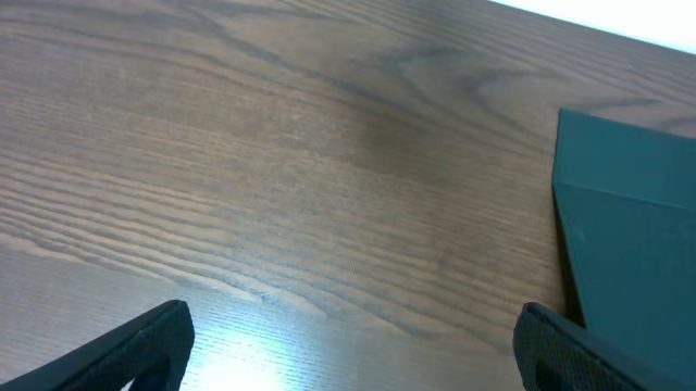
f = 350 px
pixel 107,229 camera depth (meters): 0.312
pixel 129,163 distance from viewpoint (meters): 0.322
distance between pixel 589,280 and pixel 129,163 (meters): 0.419
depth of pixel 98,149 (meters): 0.321
